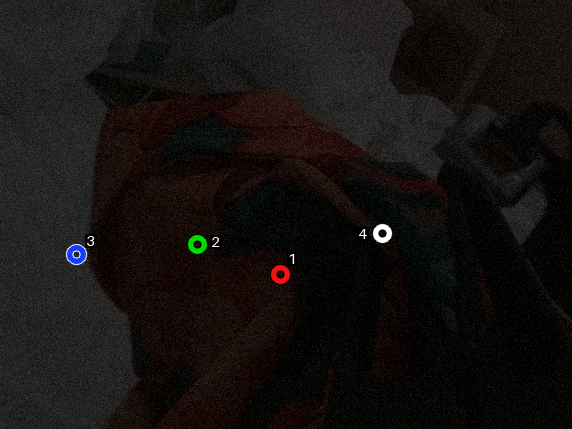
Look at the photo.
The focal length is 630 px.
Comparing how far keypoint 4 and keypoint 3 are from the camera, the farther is keypoint 3.
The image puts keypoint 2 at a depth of 14.0 centimetres.
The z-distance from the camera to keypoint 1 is 12.5 centimetres.
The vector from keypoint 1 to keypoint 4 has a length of 3.0 centimetres.
